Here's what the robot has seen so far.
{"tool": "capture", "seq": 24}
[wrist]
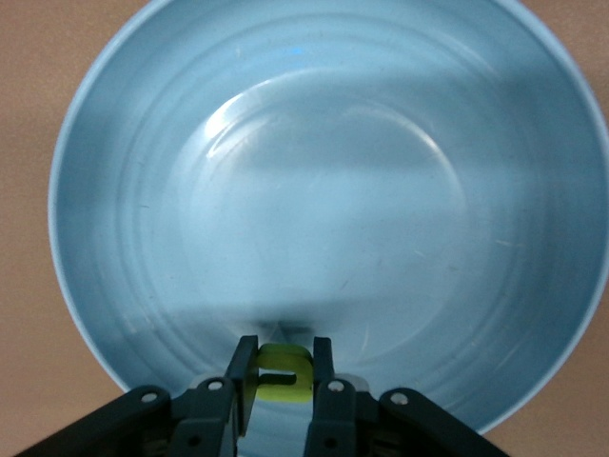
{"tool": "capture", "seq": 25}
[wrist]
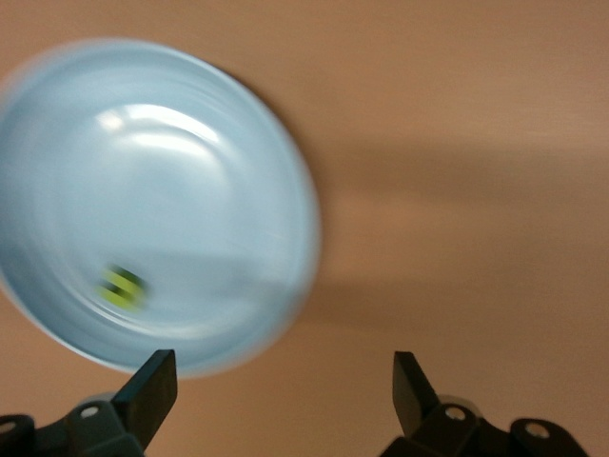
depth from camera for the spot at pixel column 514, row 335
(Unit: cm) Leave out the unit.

25.3

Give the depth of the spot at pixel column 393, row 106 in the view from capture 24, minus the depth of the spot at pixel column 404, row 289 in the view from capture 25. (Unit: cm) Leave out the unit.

-11.0

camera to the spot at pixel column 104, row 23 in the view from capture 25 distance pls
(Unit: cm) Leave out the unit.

20.9

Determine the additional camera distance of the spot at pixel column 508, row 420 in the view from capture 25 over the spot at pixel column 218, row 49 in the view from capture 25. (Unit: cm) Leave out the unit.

6.2

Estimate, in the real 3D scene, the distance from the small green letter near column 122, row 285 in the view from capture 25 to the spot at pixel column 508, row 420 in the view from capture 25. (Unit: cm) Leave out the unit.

29.3

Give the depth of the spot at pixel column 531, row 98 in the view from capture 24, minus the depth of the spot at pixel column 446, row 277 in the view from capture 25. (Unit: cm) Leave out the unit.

-12.2

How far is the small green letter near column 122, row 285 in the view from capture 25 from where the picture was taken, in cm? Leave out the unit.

24.1

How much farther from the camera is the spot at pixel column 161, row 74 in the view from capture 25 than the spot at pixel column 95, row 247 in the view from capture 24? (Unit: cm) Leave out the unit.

5.8

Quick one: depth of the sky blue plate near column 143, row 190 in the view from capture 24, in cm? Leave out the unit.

14.6

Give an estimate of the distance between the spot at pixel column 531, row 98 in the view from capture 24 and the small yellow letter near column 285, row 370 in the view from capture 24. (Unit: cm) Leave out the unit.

13.4

